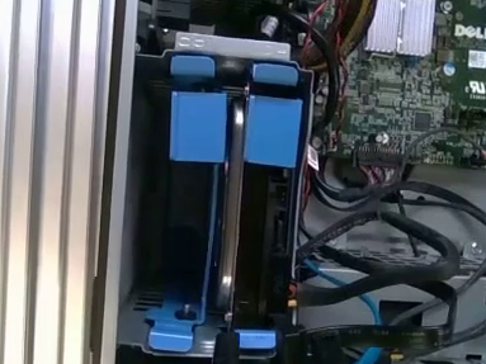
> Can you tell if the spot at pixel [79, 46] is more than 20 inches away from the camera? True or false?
False
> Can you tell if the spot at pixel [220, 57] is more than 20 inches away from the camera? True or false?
False
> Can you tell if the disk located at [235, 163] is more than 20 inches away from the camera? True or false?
False
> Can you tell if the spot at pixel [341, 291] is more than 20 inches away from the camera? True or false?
False
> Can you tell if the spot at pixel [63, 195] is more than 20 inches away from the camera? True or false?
False
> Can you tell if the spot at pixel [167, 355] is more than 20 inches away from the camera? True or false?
False
